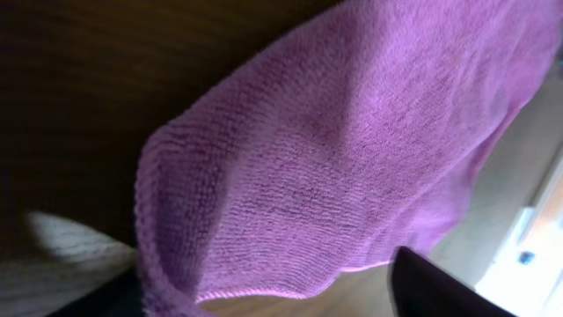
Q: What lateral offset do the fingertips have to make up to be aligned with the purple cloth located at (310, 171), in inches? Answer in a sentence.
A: The side-to-side move that centers the gripper on the purple cloth located at (310, 171) is 0.5 inches right.
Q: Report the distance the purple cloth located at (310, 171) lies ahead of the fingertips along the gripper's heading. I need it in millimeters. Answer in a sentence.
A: The fingertips would come level with the purple cloth located at (310, 171) after a forward move of 32 millimeters.
